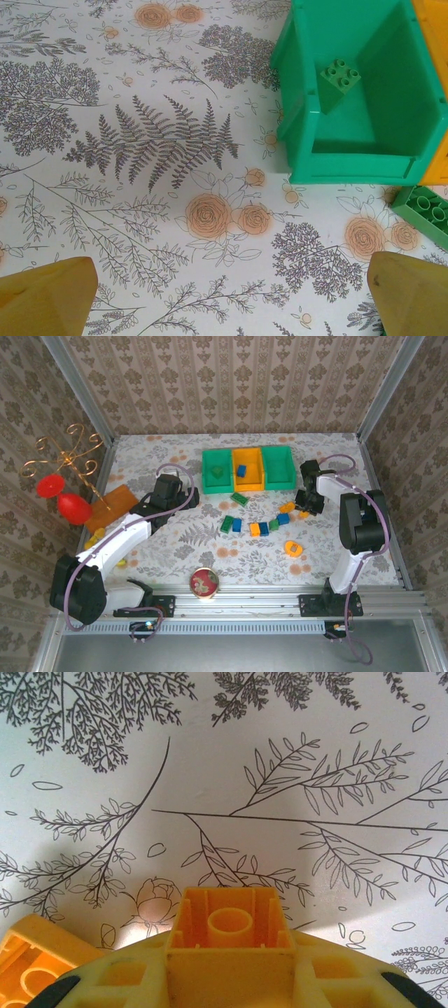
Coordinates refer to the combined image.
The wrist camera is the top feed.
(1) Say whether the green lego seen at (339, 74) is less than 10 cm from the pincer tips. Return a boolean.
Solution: False
